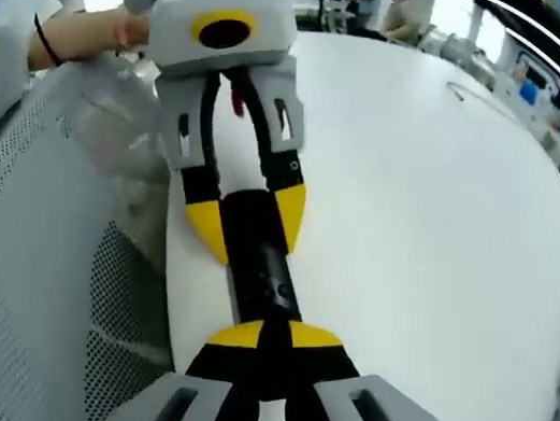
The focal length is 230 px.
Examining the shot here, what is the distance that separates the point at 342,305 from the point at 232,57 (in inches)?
6.57

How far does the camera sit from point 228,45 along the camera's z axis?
8.5cm

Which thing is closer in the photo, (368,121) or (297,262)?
(297,262)

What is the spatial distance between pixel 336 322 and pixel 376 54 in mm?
693

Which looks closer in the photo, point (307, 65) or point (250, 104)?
point (250, 104)

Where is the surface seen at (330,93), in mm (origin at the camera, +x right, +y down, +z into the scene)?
(80, -182, 316)

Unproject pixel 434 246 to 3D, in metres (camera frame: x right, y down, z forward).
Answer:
(0.141, 0.032, 0.171)

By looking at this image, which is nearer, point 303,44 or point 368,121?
point 368,121

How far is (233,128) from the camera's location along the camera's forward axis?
253 millimetres

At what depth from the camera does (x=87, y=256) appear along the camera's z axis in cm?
12.9

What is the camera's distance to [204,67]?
104mm

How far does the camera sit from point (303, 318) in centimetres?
14.0

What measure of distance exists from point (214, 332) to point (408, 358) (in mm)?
140

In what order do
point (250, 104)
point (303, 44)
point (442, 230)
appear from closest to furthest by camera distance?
point (250, 104), point (442, 230), point (303, 44)

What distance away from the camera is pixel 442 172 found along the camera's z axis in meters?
0.227

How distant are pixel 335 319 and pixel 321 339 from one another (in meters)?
0.059

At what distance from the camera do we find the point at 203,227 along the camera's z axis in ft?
0.449

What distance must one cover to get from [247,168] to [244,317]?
0.452 feet

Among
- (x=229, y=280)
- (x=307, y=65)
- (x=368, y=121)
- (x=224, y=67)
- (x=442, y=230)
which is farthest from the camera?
(x=307, y=65)

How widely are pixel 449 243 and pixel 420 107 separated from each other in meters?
0.279

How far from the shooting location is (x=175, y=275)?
6.00 inches

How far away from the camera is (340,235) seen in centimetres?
17.7

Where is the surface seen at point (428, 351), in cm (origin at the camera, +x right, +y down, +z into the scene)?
(11.3, 10.5, 12.0)
